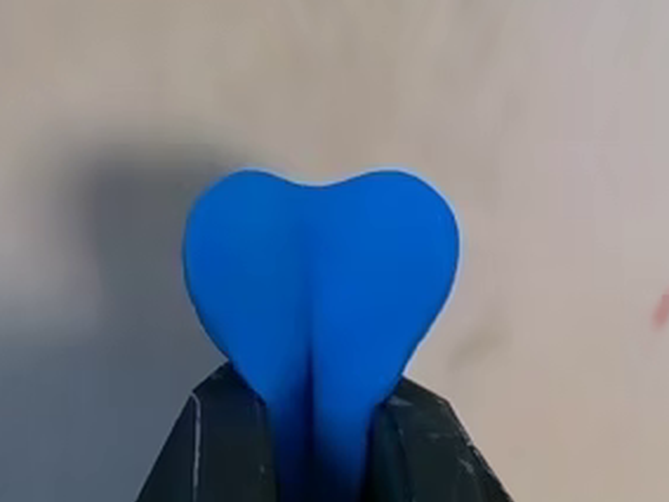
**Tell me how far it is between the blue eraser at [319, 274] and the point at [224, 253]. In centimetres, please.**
1.1 centimeters

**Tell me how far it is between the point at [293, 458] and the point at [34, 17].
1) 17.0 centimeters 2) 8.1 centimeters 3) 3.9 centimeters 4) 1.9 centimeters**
2

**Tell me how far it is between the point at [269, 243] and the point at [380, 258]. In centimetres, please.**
1.3 centimeters

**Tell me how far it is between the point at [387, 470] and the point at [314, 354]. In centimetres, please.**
1.6 centimeters

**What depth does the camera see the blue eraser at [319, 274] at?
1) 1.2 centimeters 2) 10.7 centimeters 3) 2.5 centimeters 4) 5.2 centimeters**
2

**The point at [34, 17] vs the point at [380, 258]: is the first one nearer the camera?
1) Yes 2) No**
2

